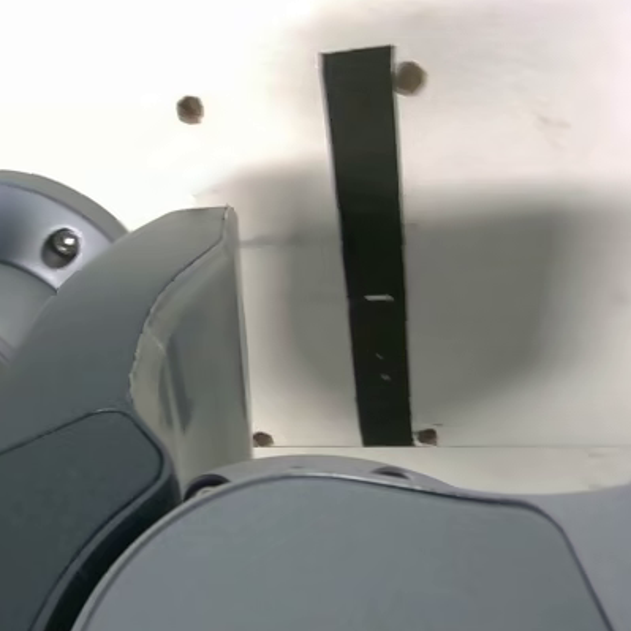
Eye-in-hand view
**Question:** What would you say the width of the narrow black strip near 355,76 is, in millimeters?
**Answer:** Roughly 19 millimeters.

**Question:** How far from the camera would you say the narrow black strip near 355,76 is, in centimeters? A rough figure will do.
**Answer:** 17 centimeters from the camera.

